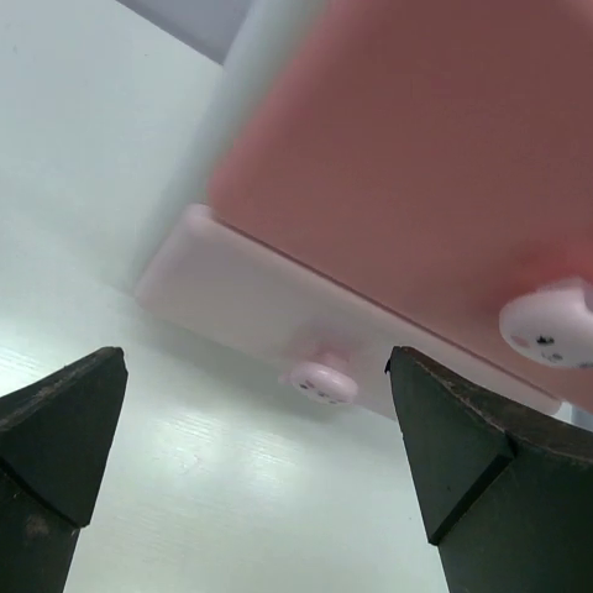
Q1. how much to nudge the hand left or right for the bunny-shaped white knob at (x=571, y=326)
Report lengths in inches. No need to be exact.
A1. 5 inches right

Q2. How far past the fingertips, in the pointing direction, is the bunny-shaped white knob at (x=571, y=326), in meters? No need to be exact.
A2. 0.03 meters

